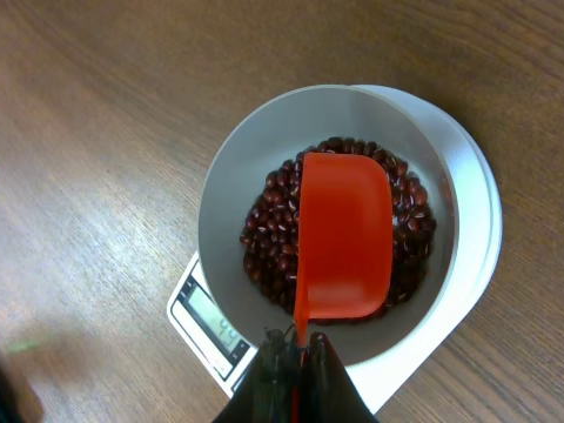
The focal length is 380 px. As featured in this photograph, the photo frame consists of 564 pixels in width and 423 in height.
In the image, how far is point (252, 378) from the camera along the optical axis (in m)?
0.070

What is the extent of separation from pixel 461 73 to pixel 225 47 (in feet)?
0.587

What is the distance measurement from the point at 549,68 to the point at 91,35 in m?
0.396

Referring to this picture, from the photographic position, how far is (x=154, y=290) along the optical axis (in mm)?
318

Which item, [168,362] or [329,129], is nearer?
[329,129]

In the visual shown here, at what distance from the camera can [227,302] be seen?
7.06 inches

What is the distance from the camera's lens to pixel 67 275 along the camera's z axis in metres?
0.374

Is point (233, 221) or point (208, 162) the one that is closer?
point (233, 221)

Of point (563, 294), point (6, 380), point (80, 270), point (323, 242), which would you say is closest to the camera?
point (323, 242)

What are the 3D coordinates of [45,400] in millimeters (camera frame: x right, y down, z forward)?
(-227, 181, 377)

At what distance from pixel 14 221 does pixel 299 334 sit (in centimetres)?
44.4

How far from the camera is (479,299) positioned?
7.93 inches

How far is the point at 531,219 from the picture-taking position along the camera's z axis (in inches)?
7.58

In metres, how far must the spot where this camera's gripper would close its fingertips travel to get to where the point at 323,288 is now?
0.030

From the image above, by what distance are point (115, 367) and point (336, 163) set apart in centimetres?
29.9

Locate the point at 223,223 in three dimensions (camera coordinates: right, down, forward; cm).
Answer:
(-3.0, 0.6, 20.2)

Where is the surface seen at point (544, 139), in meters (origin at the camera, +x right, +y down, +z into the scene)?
(0.139, -0.038, 0.192)

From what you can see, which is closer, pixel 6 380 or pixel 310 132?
pixel 310 132

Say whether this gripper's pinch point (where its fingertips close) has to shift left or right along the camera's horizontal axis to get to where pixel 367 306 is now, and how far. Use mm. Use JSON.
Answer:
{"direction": "right", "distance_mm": 23}

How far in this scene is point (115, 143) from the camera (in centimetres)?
35.5

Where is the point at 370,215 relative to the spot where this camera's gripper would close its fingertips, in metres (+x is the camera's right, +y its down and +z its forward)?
(0.024, -0.033, 0.029)

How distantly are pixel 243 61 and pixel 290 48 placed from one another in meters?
0.040

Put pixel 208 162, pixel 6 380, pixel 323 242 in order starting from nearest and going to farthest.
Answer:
pixel 323 242 < pixel 208 162 < pixel 6 380

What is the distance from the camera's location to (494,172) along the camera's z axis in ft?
0.666

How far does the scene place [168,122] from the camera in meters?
0.325

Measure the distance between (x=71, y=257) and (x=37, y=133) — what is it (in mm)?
147

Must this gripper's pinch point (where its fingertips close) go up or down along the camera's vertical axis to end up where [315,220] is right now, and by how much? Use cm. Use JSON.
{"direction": "up", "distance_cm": 3.2}
